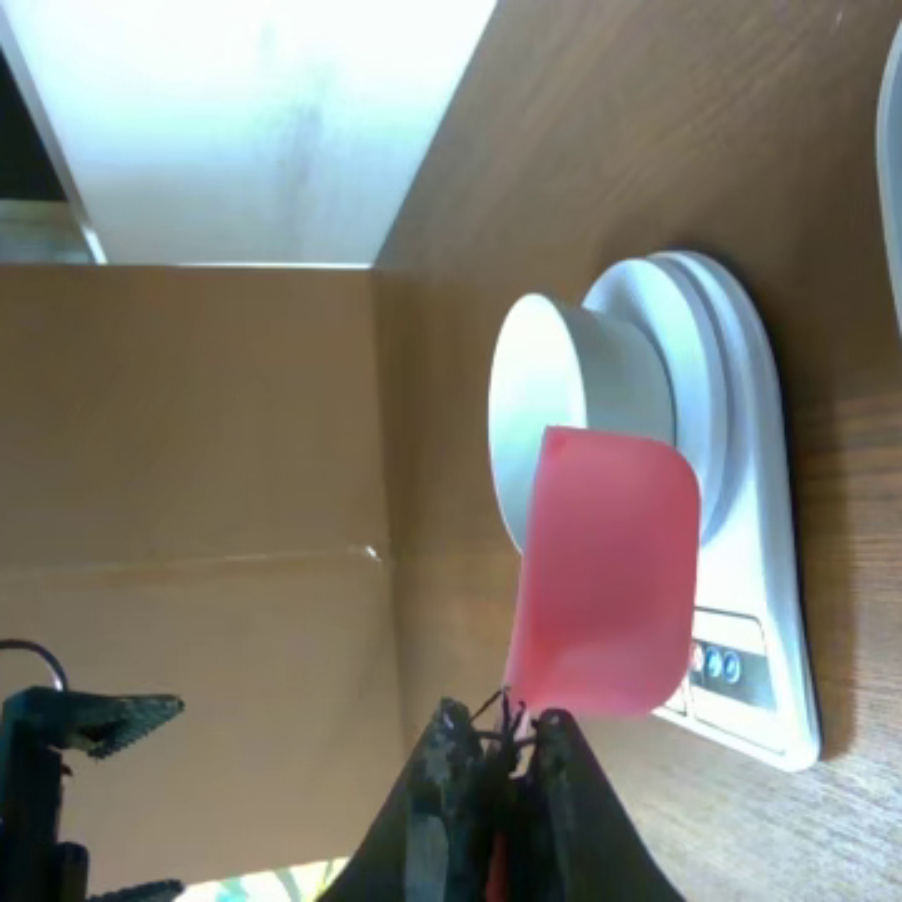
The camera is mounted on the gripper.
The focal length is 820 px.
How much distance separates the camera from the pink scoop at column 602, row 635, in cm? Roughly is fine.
About 11 centimetres
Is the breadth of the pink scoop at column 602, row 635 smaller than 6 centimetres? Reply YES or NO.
YES
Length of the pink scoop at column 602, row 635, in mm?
About 38 millimetres
